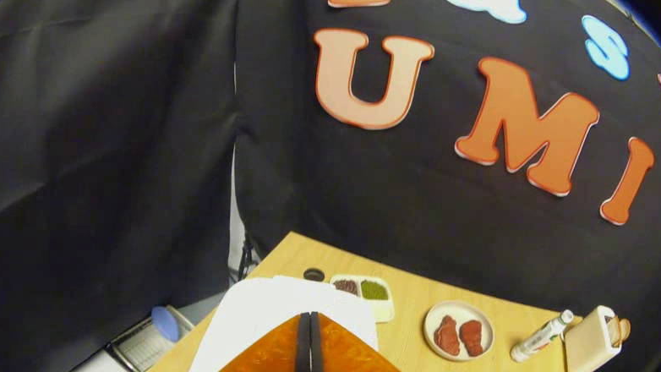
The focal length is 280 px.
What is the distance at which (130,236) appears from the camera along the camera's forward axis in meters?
0.63

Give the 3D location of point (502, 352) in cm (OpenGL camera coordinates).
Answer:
(47.4, -47.6, -47.3)

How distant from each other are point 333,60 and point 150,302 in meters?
1.15

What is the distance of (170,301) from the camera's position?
91.4 centimetres

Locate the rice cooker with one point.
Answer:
(273,309)

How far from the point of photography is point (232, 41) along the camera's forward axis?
30.71 inches

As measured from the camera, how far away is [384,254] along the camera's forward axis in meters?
0.87

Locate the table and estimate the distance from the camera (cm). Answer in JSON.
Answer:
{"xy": [408, 296], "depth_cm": 64.4}

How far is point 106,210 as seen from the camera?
0.52m

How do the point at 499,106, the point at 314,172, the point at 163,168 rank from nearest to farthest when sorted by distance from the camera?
1. the point at 499,106
2. the point at 163,168
3. the point at 314,172

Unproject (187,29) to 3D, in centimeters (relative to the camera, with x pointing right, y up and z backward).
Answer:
(-39.2, 52.8, -57.3)

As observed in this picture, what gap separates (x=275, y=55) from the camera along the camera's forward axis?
77.4 cm

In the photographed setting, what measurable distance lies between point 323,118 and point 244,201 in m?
0.56

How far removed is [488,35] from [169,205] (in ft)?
3.57

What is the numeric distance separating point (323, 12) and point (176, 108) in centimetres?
53.9

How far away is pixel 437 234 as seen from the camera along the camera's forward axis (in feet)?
2.48

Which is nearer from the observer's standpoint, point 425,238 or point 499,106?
point 499,106

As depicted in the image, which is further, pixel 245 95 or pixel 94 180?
pixel 245 95

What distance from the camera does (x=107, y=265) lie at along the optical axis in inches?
21.73
